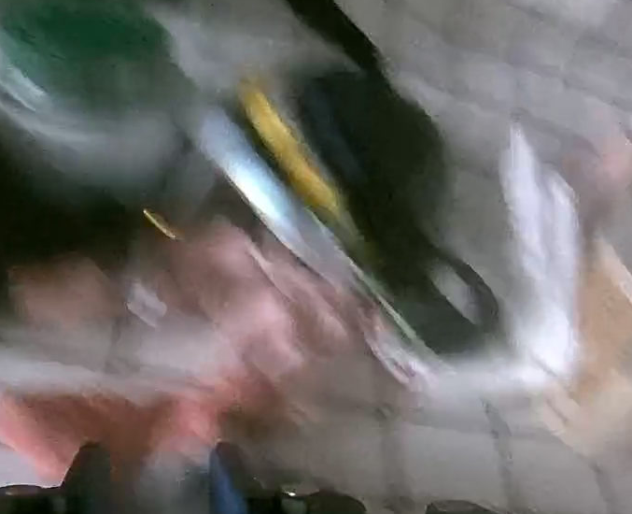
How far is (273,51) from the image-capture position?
363 mm

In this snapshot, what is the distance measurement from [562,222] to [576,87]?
0.687ft

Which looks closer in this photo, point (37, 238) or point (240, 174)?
point (37, 238)

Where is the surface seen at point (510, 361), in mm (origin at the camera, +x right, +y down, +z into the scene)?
(77, 39, 265)

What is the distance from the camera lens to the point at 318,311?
0.843 feet

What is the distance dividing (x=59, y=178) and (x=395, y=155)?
13.3cm

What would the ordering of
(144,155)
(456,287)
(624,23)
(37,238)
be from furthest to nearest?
(624,23) > (456,287) > (144,155) > (37,238)

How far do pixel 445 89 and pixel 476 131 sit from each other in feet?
0.106

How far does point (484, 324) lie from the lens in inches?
10.82

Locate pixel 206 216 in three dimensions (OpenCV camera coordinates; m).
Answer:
(-0.041, -0.015, 0.264)

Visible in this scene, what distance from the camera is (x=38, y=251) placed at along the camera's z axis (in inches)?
8.70

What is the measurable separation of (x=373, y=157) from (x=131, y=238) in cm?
10.0

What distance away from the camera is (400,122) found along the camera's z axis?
296 millimetres

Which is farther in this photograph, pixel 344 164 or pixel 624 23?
pixel 624 23

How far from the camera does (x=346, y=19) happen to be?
360 mm

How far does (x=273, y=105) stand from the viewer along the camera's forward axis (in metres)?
0.285

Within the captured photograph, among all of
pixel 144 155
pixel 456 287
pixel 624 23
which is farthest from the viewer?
pixel 624 23

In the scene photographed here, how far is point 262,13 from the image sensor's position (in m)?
0.359

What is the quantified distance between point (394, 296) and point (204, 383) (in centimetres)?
7.9

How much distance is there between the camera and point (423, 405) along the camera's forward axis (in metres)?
0.258

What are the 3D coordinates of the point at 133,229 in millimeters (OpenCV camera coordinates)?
(-65, -10, 248)

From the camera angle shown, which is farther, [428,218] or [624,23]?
[624,23]

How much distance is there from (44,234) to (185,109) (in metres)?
0.073
